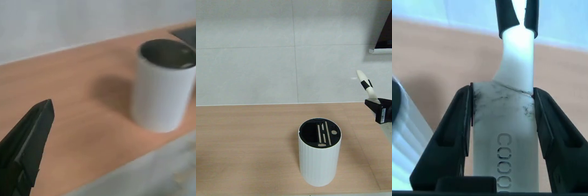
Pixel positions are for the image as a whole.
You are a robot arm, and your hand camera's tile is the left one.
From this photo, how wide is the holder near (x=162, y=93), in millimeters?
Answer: 143
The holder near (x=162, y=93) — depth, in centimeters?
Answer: 47.9
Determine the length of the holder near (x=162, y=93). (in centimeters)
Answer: 24.8
